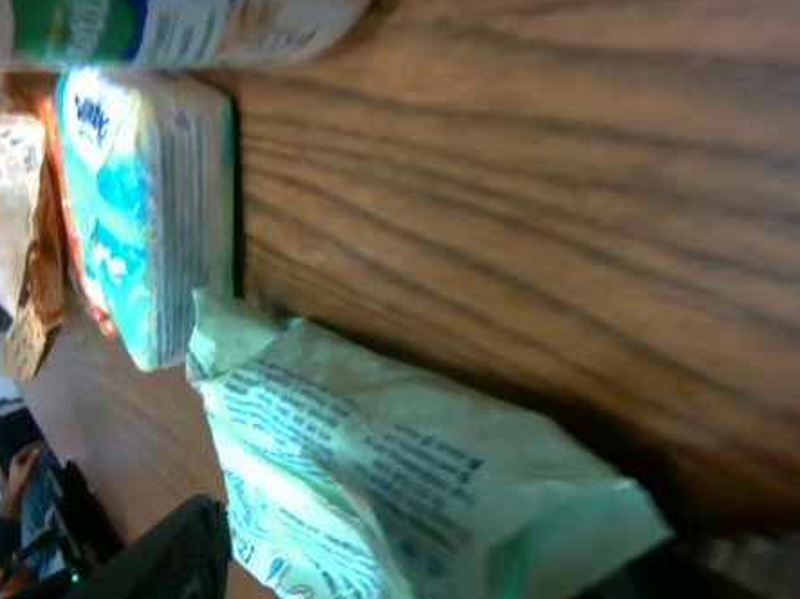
[request] How much must you move, and which ways, to put your fingers on the light green packet at column 430, row 516? I need it in inches.
[reply] right by 0.1, then up by 0.5, then back by 0.4
